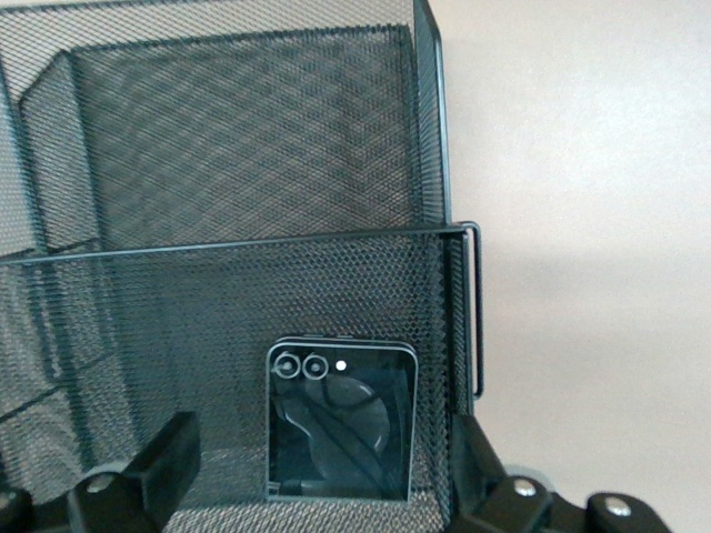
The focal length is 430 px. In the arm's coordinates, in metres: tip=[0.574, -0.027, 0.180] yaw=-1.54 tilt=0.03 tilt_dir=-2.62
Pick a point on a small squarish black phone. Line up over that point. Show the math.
Small squarish black phone: pixel (339, 421)
Spot straight below the gripper: (333, 381)
Offset right in the picture ≈ 0.002 m
Offset up in the picture ≈ -0.020 m
Picture right, in the arm's axes = (cos(yaw), sin(yaw)) = (cos(-1.54), sin(-1.54)) = (0.031, -1.000)
Picture up, in the arm's axes = (-sin(yaw), cos(yaw)) = (1.000, 0.031)
Move = offset right * picture right + offset up * picture up = 0.002 * (0.031, -1.000) + (-0.020) * (1.000, 0.031) = (-0.020, -0.003) m
New position = tip + move = (0.574, -0.027) + (-0.020, -0.003) = (0.554, -0.030) m
Length of the move = sqrt((-0.020)^2 + (-0.003)^2) = 0.02022 m
Lined up before the move (within 0.02 m)? 0.02022 >= 0.02, so no
